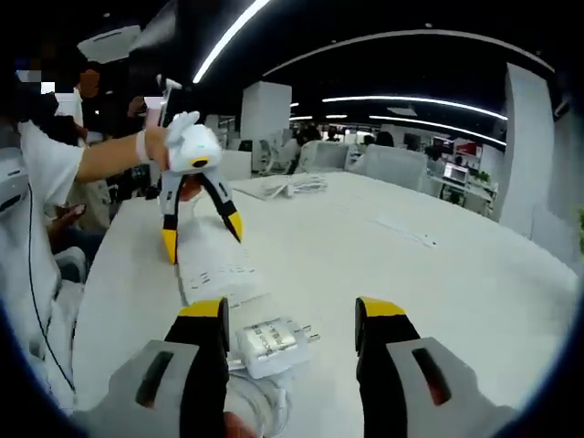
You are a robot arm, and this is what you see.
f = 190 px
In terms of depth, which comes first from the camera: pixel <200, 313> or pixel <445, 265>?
pixel <200, 313>
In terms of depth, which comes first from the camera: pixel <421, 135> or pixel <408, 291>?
pixel <408, 291>
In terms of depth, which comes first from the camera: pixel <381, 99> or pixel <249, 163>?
pixel <249, 163>
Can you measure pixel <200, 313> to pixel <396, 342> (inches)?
3.6
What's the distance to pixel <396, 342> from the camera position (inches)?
2.1
